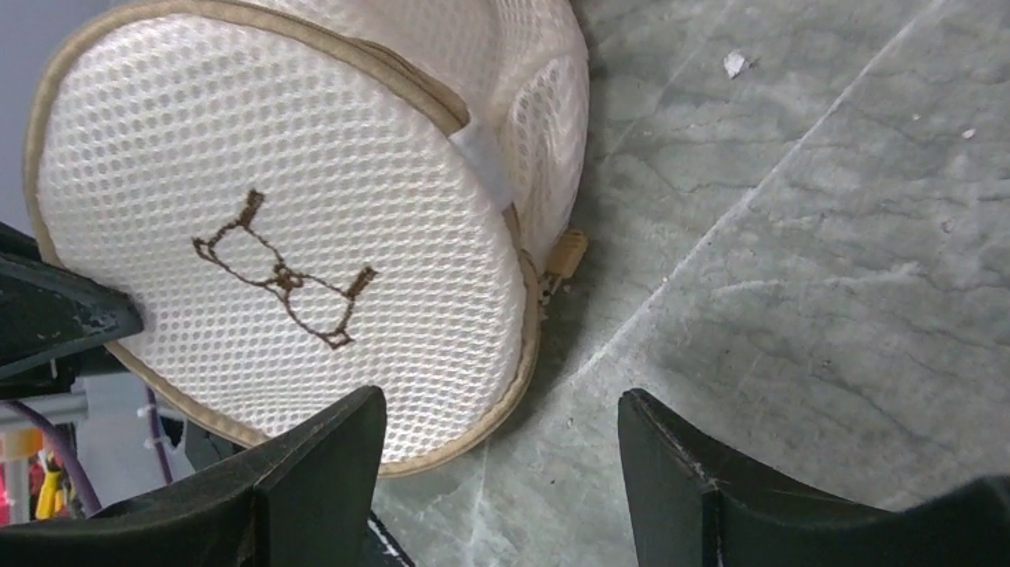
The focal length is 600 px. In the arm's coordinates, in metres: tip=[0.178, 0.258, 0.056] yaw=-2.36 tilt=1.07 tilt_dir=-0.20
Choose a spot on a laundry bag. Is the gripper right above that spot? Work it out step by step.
Laundry bag: pixel (306, 156)
Going straight down, the gripper lands at: (615, 381)
Error right in the picture ~ -0.043 m
Error up in the picture ~ 0.062 m
Picture right, in the arm's axes = (cos(yaw), sin(yaw)) = (cos(-2.36), sin(-2.36)) = (-0.710, -0.704)
Picture up, in the arm's axes = (-sin(yaw), cos(yaw)) = (0.704, -0.710)
Move = error right * picture right + error up * picture up = -0.043 * (-0.710, -0.704) + 0.062 * (0.704, -0.710) = (0.074, -0.014) m
Target = tip + move = (0.178, 0.258) + (0.074, -0.014) = (0.252, 0.244) m
Distance to move = sqrt(0.074**2 + (-0.014)**2) = 0.075 m
Lined up (within 0.02 m)? 0.075 >= 0.02, so no
